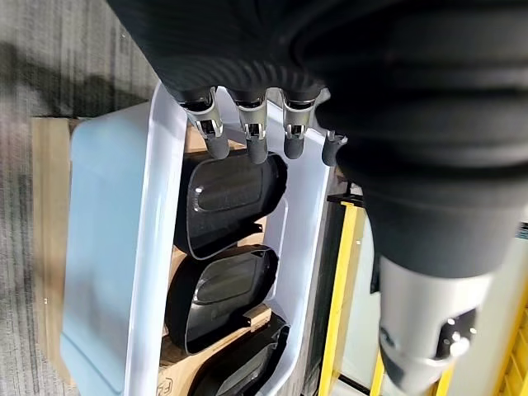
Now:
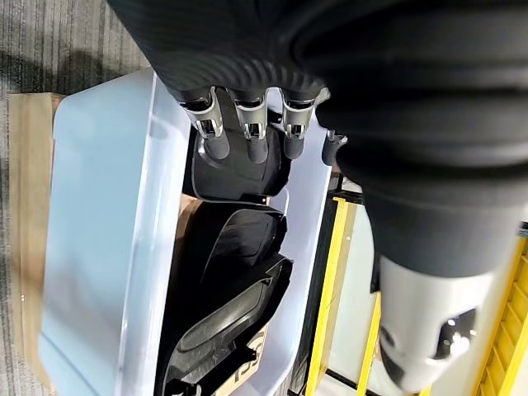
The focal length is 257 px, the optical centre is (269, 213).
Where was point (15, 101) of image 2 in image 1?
[36, 123]
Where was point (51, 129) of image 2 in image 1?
[68, 150]
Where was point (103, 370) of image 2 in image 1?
[114, 367]
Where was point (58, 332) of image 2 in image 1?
[76, 333]
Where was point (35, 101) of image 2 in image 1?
[54, 124]
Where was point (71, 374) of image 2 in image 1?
[86, 371]
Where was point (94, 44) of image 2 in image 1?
[106, 68]
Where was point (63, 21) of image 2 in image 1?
[78, 49]
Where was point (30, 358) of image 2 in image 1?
[52, 357]
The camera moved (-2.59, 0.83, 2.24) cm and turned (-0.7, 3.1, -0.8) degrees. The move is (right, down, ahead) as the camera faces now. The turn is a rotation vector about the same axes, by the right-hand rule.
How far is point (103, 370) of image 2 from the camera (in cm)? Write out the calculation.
Same point in image 1: (114, 367)
Lens distortion: small
Corrected for the turn = (114, 367) rotated by (0.7, -3.1, 0.8) degrees = (93, 366)
Shift in x = 93 − 103 = -10 px
Pixels from centre = 93 − 269 = -176 px
Depth = (focal length × move right − pixels from centre × move ahead) ÷ shift = (257 × (-2.59) − (-176) × 2.24) ÷ (-10) = (-665.63 − (-394.24)) ÷ (-10) = -271.39 ÷ (-10) = 27.1 cm
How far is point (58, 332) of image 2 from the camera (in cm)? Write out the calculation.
Same point in image 1: (76, 333)
Lens distortion: small
Corrected for the turn = (76, 333) rotated by (0.7, -3.1, 0.8) degrees = (53, 331)
Shift in x = 53 − 58 = -5 px, too small to triangulate
Depth by eye ≈ 34.0 cm
